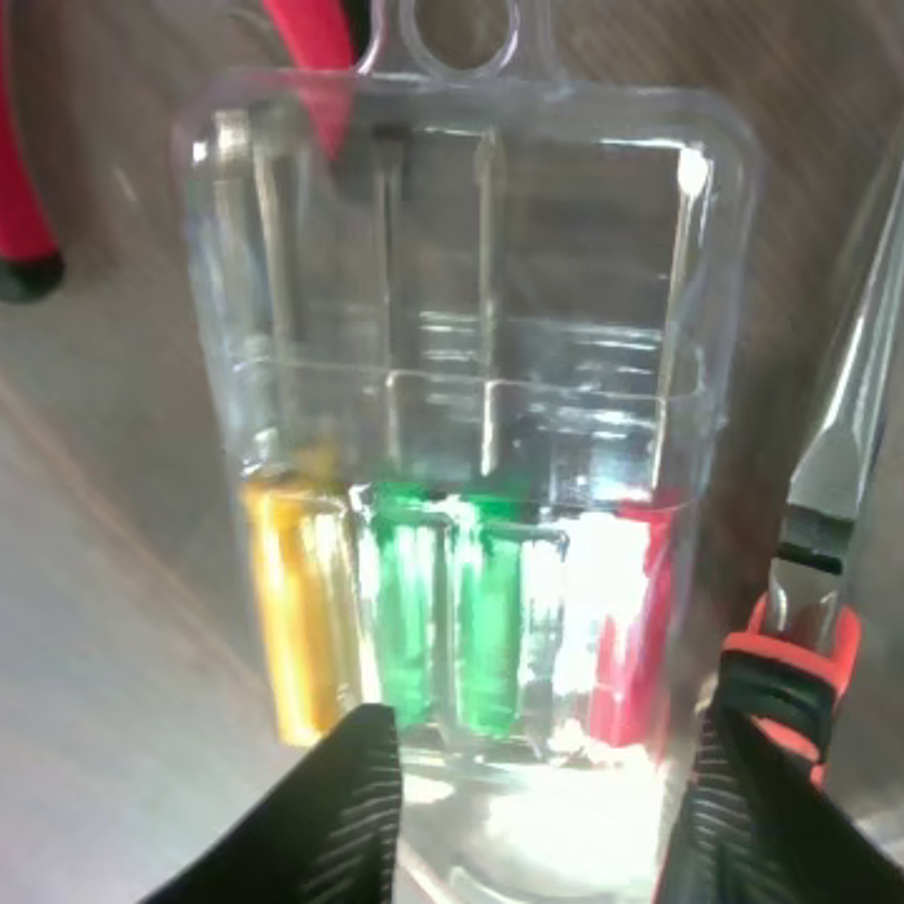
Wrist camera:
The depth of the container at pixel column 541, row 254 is 5 inches.
